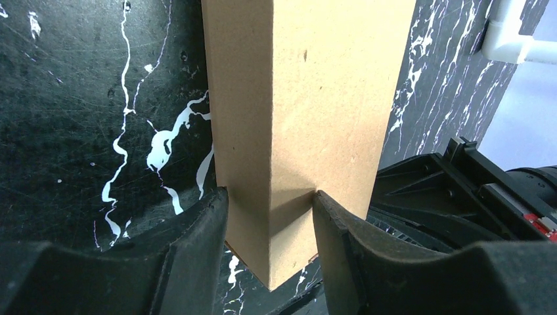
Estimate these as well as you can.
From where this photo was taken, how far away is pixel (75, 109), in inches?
4.1 in.

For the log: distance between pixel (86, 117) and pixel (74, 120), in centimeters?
0.4 cm.

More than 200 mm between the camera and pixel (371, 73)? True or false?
False.

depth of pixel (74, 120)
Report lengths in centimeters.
10.6 cm.

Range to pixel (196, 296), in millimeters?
88 mm.

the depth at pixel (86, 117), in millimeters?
109 mm.

